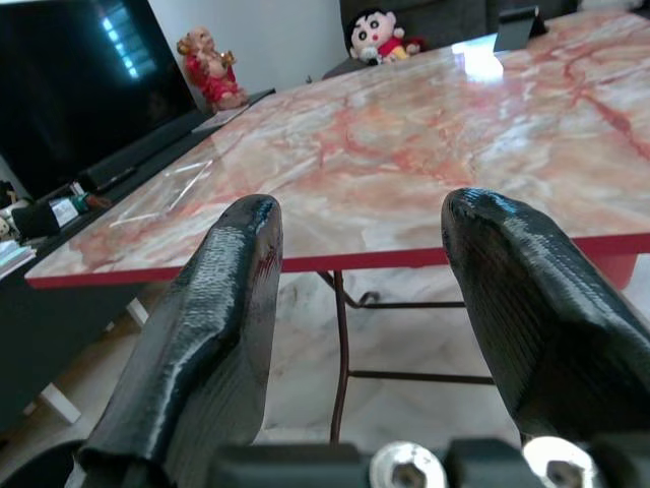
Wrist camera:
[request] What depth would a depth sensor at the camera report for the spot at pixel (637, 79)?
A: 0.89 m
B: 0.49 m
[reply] B
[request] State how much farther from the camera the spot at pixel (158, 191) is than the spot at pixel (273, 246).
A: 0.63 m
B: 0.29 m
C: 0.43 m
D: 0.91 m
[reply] A
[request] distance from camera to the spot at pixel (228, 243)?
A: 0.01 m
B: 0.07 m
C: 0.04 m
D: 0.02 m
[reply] B
